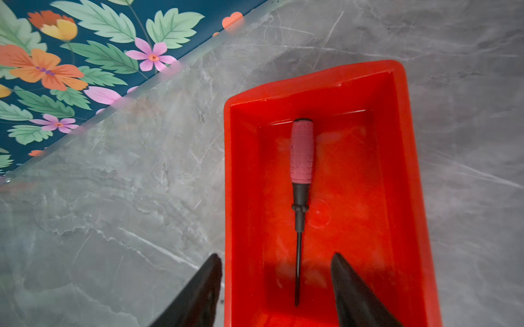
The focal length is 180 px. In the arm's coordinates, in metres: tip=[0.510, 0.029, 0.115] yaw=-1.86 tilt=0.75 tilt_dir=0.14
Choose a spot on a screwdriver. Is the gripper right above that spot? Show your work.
Screwdriver: at (303, 139)
Going straight down, the gripper lands at: (304, 232)
Error right in the picture ≈ 0.006 m
Error up in the picture ≈ 0.078 m
Picture right, in the arm's axes = (cos(yaw), sin(yaw)) = (cos(-1.86), sin(-1.86)) = (-0.285, -0.958)
Picture up, in the arm's axes = (-sin(yaw), cos(yaw)) = (0.958, -0.285)
Move = error right * picture right + error up * picture up = 0.006 * (-0.285, -0.958) + 0.078 * (0.958, -0.285) = (0.073, -0.028) m
New position = tip + move = (0.510, 0.029) + (0.073, -0.028) = (0.583, 0.001) m
Length of the move = sqrt(0.073^2 + (-0.028)^2) = 0.078 m
Lined up (within 0.02 m)? 0.078 >= 0.02, so no
